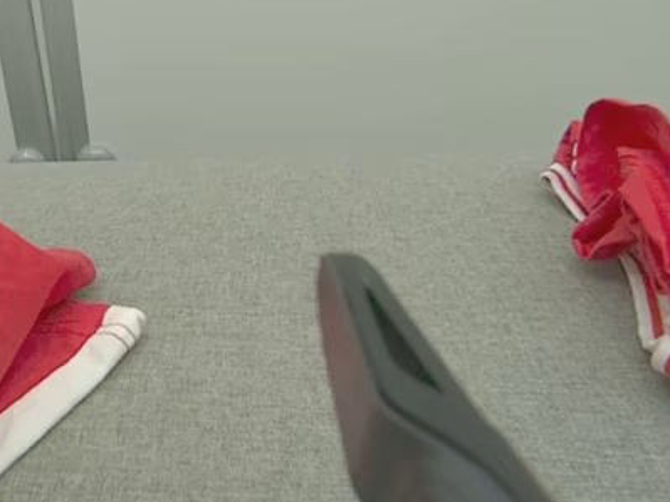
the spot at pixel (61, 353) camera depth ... 11.5 in
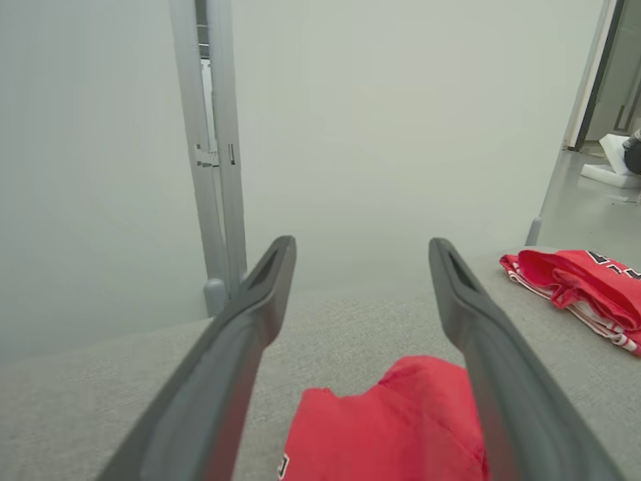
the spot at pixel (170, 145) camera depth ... 21.5 in
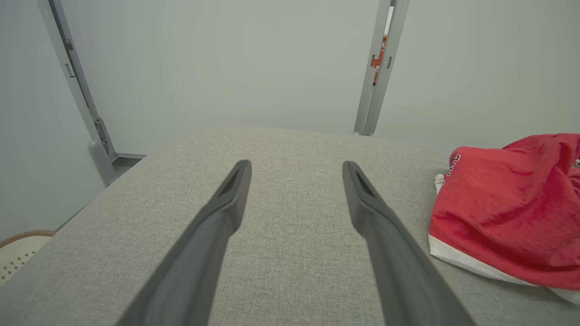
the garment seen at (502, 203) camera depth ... 7.9 in
